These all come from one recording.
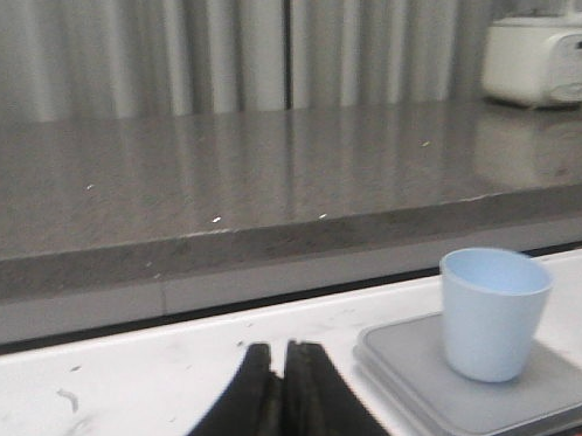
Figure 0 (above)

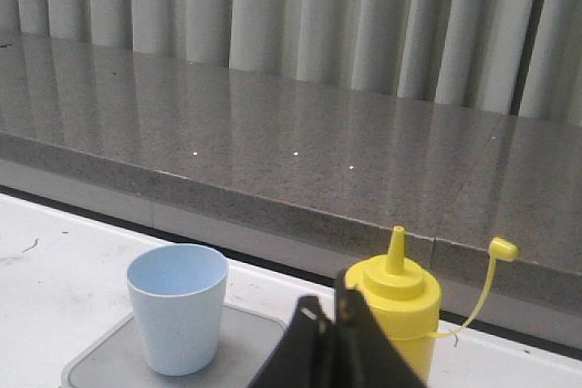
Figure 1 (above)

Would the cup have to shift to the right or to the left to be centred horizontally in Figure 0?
left
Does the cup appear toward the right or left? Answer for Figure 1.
left
